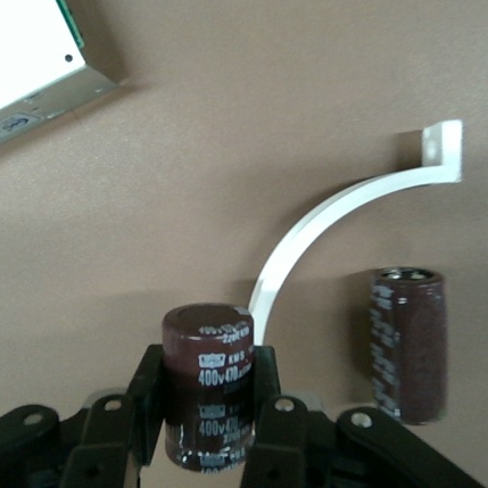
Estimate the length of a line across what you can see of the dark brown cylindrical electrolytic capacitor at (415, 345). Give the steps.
Physical size ≈ 3.1 cm
Edge pixels: (371, 345), (446, 345)
Size in the image = 446 - 371 = 75 px
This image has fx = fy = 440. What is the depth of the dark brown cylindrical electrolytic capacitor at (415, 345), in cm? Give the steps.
Depth = focal length × physical size / size in the image = 440 × 3.1 / 75 = 18.2 cm
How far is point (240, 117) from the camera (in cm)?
20.0
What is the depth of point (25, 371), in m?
0.216
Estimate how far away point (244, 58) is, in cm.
19.7
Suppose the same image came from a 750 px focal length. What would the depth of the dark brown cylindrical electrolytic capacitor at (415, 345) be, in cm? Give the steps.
Depth = focal length × physical size / size in the image = 750 × 3.1 / 75 = 31.0 cm
